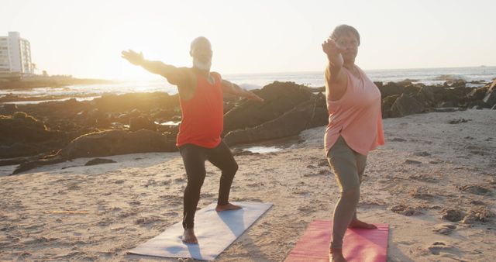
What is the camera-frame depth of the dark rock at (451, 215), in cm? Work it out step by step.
Opposite edges: (441, 213), (464, 216)
Real size across the line of sight ≈ 26.4 cm
Apparent size = √((464 − 441)² + (216 − 213)²) = 23 px
Focal length ≈ 460 px
Depth = focal length × real size / apparent size = 460 × 26.4 / 23 = 528.0 cm
